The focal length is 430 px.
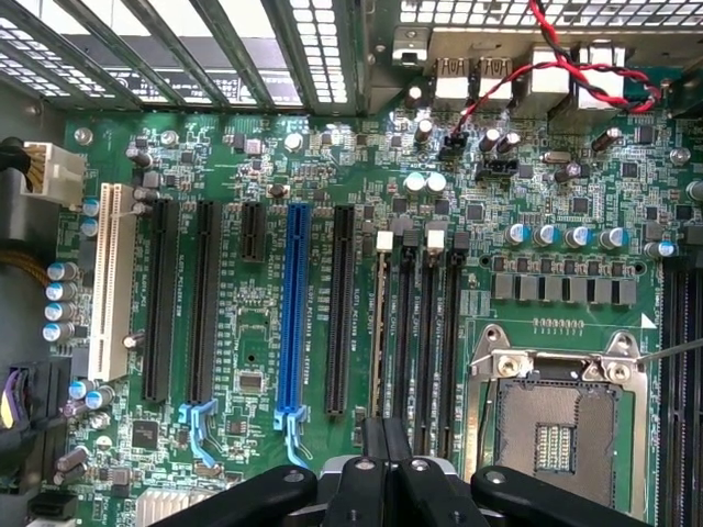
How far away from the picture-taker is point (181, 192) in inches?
7.88

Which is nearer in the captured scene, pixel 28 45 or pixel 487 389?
pixel 28 45

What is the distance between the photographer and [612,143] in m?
0.184

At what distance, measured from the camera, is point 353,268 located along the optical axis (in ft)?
0.639

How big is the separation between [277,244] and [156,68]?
86 millimetres

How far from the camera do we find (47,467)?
19.0 cm

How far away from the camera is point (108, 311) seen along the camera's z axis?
18.5 centimetres

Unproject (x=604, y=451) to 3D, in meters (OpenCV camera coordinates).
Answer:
(0.110, 0.079, 0.184)

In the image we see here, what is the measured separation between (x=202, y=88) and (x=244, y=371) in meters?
0.124

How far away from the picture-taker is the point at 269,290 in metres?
0.197

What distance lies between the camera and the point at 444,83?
0.590 feet

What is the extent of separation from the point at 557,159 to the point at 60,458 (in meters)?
0.256

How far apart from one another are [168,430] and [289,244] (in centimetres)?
10.2

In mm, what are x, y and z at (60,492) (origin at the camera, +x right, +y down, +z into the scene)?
(-133, 103, 196)

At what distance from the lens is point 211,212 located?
0.188 metres

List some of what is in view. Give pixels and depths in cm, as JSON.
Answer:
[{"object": "stick", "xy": [380, 329], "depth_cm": 18.7}, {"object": "CPU socket", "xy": [561, 423], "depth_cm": 18.6}]

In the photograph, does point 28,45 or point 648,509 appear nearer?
point 28,45
